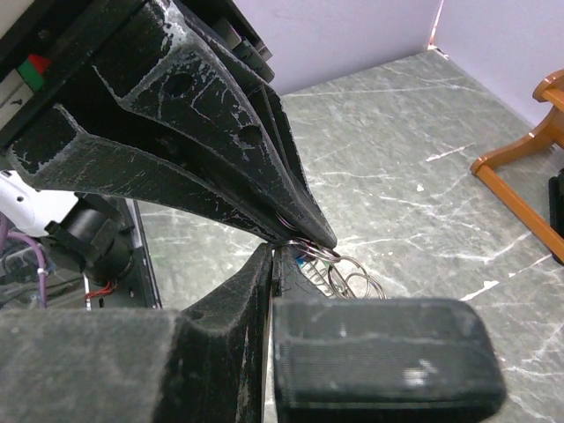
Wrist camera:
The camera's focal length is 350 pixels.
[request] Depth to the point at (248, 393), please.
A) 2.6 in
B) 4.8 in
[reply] A) 2.6 in
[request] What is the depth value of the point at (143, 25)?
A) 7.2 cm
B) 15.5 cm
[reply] A) 7.2 cm
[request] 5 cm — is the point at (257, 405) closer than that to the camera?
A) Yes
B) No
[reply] B) No
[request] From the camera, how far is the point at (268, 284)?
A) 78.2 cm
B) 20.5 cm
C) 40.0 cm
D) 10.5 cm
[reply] D) 10.5 cm
